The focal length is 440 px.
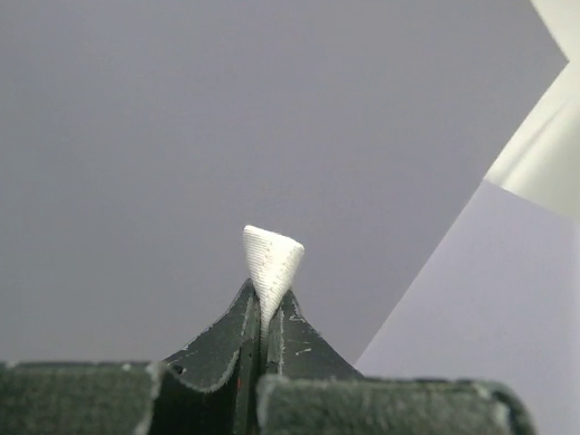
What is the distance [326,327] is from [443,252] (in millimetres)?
355

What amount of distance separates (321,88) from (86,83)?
0.387 meters

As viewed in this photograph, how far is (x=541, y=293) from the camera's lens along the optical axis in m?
0.919

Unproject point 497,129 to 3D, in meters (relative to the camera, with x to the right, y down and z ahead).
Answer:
(0.488, -0.207, 1.035)

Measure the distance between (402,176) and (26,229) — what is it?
727 millimetres

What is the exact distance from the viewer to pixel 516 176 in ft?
3.536

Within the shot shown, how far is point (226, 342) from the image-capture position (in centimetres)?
9.0

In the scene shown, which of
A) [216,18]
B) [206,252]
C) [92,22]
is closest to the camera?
[92,22]

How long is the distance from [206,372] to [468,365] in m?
1.024

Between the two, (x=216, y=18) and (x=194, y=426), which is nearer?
(x=194, y=426)

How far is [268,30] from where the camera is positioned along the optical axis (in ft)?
2.336

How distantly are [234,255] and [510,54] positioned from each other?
2.403ft

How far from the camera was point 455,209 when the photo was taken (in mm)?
1087

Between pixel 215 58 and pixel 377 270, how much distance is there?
0.616 metres

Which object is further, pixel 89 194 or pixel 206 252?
pixel 206 252

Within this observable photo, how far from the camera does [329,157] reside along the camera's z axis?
861 millimetres

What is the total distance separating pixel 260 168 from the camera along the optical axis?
80.7 cm

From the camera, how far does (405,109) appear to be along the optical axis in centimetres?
89.4

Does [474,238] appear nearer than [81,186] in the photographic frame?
No

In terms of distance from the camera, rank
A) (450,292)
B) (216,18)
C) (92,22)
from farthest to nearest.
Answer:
(450,292)
(216,18)
(92,22)

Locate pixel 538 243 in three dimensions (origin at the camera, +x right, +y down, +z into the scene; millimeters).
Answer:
(551, 57, 965)

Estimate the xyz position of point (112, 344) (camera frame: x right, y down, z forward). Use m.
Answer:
(-0.341, 0.246, 0.828)

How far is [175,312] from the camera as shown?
33.79 inches
